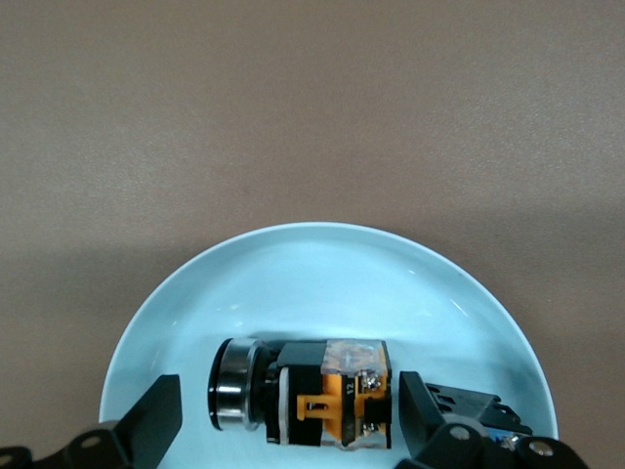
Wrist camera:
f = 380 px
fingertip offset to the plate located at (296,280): 0.1 inches to the right, 1.7 inches up and 0.1 inches forward
